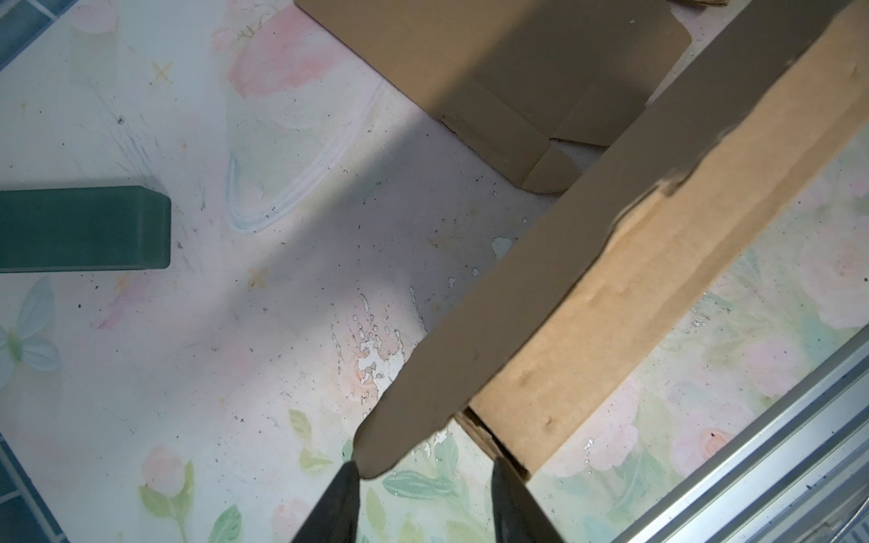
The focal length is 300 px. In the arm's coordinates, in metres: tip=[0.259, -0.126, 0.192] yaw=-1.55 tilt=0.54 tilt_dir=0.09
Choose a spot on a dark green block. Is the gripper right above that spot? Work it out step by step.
Dark green block: pixel (101, 227)
Spot straight below the gripper: (428, 371)
Error right in the image ≈ -0.291 m
Error up in the image ≈ 0.125 m
Image right, in the arm's axes = (cos(yaw), sin(yaw)) = (cos(-1.55), sin(-1.55)) = (0.021, -1.000)
Image up, in the arm's axes = (-sin(yaw), cos(yaw)) = (1.000, 0.021)
Move = error right × image right + error up × image up = -0.291 × (0.021, -1.000) + 0.125 × (1.000, 0.021) = (0.119, 0.294) m
New position = tip + move = (0.259, -0.126) + (0.119, 0.294) = (0.378, 0.168) m
Distance to move = √(0.119² + 0.294²) = 0.317 m
Lined up (within 0.02 m)? 0.317 ≥ 0.02, so no
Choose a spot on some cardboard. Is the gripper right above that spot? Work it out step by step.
Cardboard: pixel (526, 72)
Spot straight below the gripper: (428, 371)
Error right in the image ≈ 0.094 m
Error up in the image ≈ 0.258 m
Image right, in the arm's axes = (cos(yaw), sin(yaw)) = (cos(-1.55), sin(-1.55)) = (0.021, -1.000)
Image up, in the arm's axes = (-sin(yaw), cos(yaw)) = (1.000, 0.021)
Move = error right × image right + error up × image up = 0.094 × (0.021, -1.000) + 0.258 × (1.000, 0.021) = (0.260, -0.089) m
New position = tip + move = (0.259, -0.126) + (0.260, -0.089) = (0.519, -0.215) m
Distance to move = √(0.260² + (-0.089)²) = 0.275 m
Lined up (within 0.02 m)? 0.275 ≥ 0.02, so no
